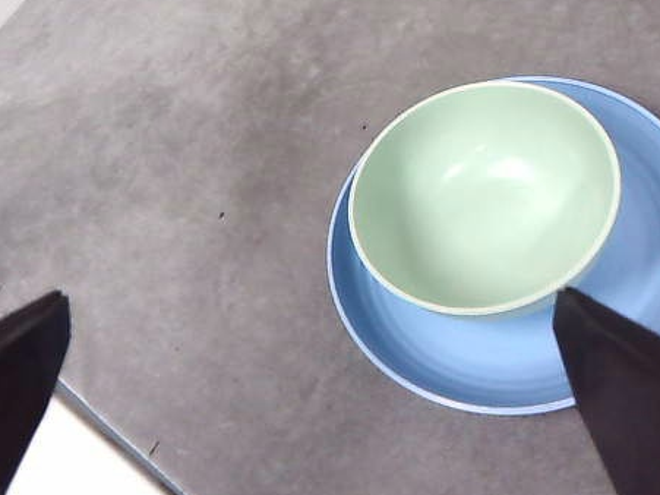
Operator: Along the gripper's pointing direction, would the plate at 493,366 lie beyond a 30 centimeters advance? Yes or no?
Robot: no
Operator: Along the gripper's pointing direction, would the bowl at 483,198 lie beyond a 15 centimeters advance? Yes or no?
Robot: yes
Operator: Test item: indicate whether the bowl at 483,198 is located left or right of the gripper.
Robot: right
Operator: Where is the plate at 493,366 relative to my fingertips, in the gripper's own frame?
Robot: right 9.1 centimeters / down 15.0 centimeters / forward 16.8 centimeters
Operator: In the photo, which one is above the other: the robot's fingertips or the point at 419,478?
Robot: the robot's fingertips
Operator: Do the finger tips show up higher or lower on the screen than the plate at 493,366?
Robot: higher
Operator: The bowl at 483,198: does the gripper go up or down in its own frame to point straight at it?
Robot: down
